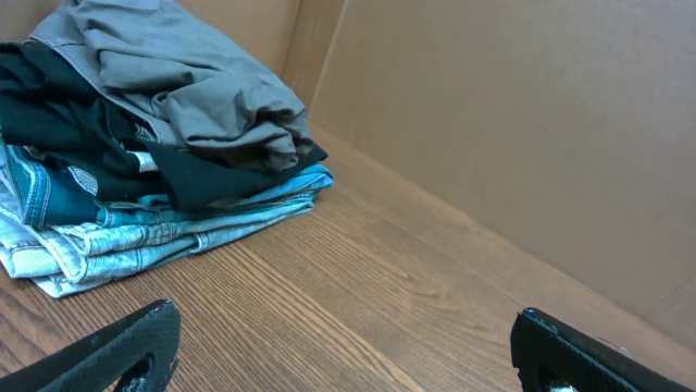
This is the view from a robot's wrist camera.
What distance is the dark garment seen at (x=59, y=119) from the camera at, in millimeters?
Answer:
241
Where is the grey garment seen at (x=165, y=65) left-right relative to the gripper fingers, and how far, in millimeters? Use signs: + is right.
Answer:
-140
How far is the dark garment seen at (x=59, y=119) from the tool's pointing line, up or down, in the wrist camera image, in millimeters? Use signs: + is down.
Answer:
-14
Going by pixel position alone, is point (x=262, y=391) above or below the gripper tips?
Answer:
below
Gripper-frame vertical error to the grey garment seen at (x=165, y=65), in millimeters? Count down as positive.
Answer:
-44
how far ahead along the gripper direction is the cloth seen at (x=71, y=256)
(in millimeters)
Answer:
128
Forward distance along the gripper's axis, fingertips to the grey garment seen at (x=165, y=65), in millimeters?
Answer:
214
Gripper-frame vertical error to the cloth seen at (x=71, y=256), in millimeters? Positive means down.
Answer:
72
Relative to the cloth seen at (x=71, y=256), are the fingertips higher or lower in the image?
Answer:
lower
